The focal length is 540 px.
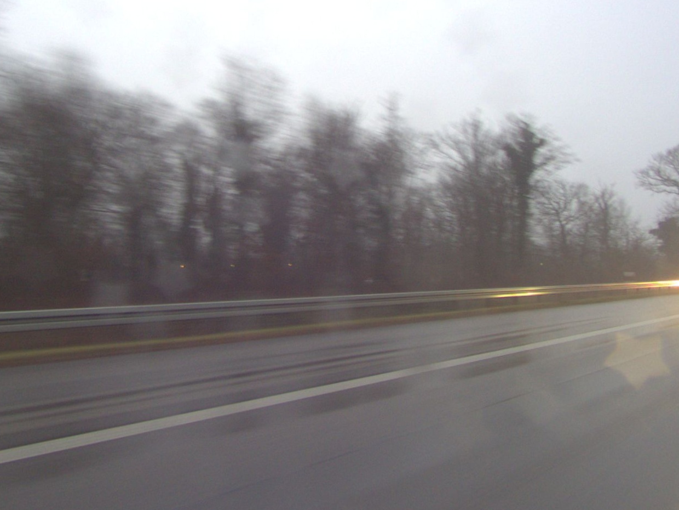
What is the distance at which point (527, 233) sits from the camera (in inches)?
2424

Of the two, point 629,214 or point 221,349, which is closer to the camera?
point 221,349

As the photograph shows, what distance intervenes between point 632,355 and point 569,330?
3.64 m

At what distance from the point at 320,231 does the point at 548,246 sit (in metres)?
34.4

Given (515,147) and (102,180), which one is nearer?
(102,180)

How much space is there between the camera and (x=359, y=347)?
32.6 ft

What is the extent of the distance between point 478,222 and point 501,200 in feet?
10.1

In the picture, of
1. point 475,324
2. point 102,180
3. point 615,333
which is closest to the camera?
point 615,333

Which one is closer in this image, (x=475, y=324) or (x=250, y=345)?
(x=250, y=345)

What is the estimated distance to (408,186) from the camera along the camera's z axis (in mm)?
45867

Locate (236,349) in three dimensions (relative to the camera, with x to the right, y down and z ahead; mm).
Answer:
(-1844, 1616, 9505)

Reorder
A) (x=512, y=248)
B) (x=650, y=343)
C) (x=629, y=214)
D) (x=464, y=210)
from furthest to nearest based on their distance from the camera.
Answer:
(x=629, y=214) > (x=512, y=248) > (x=464, y=210) > (x=650, y=343)

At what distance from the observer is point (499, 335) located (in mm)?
11919

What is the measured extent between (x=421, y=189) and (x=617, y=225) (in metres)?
32.7

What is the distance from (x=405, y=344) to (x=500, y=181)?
49.6 metres

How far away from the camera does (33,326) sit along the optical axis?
8.06 metres

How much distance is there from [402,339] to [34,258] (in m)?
16.9

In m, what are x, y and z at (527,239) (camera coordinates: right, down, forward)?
(19.83, -1.60, 61.49)

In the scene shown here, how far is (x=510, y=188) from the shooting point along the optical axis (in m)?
55.9

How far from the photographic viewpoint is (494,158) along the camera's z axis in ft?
188

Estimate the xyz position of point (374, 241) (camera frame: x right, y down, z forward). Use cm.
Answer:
(266, -100, 4375)

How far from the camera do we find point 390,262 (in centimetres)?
4656

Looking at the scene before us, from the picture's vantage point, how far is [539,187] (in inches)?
2381
